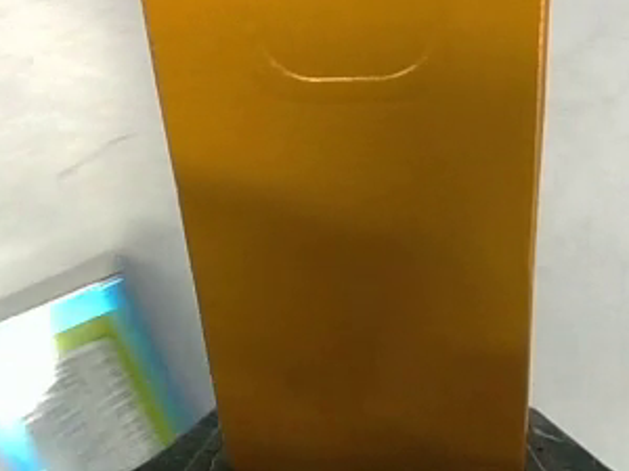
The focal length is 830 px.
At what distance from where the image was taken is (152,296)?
266mm

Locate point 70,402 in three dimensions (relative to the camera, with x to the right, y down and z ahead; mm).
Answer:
(-65, 45, 223)

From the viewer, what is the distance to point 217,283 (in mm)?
97

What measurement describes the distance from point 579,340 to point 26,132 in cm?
20.5

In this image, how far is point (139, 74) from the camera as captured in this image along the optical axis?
0.844 feet

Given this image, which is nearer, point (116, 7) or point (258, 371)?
point (258, 371)

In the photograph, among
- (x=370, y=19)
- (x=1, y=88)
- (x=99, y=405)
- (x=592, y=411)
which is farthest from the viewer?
(x=592, y=411)

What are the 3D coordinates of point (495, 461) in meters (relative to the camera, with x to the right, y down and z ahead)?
(0.024, 0.029, 0.104)

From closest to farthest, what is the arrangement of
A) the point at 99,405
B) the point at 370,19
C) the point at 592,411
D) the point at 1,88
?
the point at 370,19
the point at 99,405
the point at 1,88
the point at 592,411

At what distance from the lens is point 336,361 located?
100mm

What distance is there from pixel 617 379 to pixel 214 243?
259mm

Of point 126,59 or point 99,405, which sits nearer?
point 99,405

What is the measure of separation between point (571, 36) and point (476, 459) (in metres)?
0.221

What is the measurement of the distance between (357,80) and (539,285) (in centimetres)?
22.9

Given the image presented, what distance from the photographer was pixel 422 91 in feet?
0.278

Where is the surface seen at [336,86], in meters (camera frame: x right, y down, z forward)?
(0.002, -0.015, 0.085)

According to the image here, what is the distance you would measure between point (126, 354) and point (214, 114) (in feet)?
0.490

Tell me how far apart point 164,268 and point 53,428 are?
0.063 metres

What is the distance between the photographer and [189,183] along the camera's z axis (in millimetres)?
92

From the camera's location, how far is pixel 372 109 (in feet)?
0.283

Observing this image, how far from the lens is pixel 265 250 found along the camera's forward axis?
9.4 cm

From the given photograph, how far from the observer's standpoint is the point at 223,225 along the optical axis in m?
0.094

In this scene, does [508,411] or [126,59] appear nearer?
[508,411]
